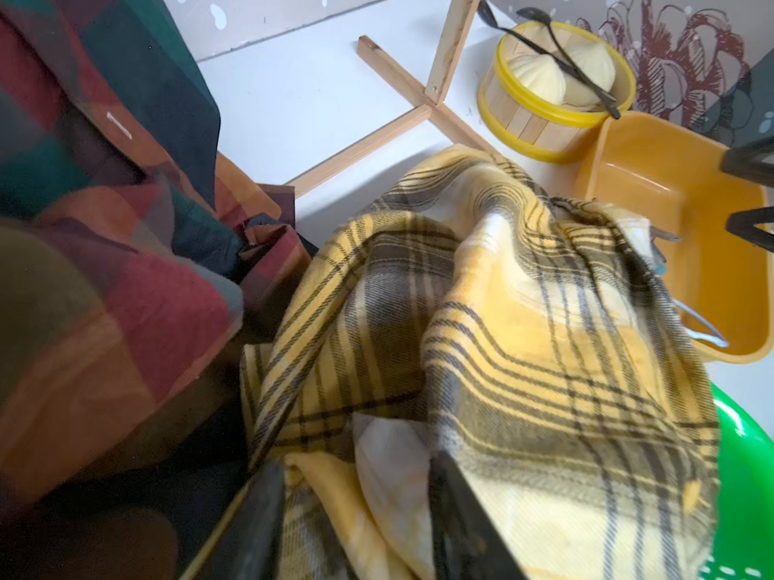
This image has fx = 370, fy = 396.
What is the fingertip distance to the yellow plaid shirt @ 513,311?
about 11.5 cm

